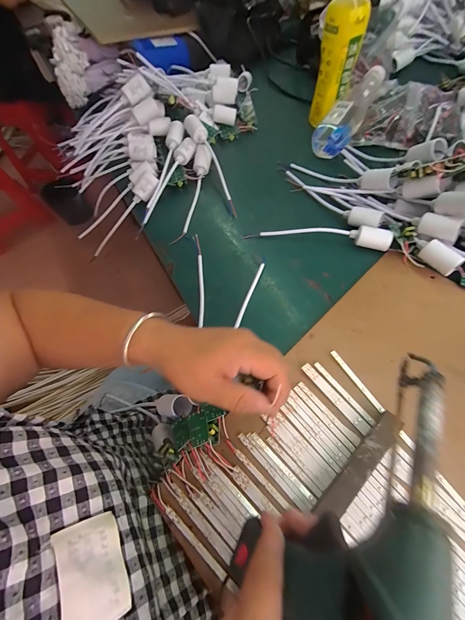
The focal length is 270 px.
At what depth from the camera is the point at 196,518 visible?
0.258 meters

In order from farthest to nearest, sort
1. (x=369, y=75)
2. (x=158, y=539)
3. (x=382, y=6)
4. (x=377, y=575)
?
(x=382, y=6), (x=369, y=75), (x=158, y=539), (x=377, y=575)

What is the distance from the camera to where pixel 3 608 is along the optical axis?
0.144m

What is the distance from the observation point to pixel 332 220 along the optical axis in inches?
16.66

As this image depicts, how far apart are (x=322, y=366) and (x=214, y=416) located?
13.5 cm

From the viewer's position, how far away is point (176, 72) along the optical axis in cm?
60.8

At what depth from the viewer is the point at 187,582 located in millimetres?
250

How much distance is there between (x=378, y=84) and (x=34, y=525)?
74.2 cm

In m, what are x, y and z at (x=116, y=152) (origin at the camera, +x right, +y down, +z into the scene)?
(-0.224, -0.303, 0.519)

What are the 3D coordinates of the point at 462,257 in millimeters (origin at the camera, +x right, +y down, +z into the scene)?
(278, -63, 325)

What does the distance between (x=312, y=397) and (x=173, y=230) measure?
0.321 m

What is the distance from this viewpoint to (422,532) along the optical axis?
12.5cm

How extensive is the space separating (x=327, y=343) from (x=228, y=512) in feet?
0.675

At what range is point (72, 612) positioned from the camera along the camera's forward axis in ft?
0.516

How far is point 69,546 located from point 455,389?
1.233 ft

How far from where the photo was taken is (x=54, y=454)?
20.4 cm

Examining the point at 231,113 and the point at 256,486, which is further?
the point at 231,113

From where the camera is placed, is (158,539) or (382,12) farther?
(382,12)

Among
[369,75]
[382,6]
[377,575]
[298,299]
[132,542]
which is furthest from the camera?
[382,6]

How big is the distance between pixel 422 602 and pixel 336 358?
0.217 m

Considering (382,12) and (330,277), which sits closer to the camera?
(330,277)

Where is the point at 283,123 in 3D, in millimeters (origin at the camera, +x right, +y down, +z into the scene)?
(115, -418, 604)

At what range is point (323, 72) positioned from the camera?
45.9 centimetres
